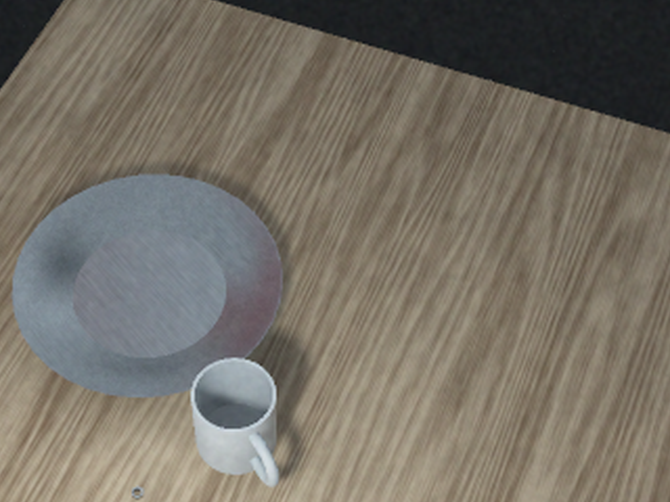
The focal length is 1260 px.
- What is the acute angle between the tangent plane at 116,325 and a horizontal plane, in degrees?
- 0°
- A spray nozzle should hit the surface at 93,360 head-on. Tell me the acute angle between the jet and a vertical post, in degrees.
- 22°
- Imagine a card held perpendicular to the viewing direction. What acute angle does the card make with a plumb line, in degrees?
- 54°
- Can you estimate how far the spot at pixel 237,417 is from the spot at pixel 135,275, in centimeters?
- 18 cm
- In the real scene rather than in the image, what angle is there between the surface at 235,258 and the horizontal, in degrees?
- 20°
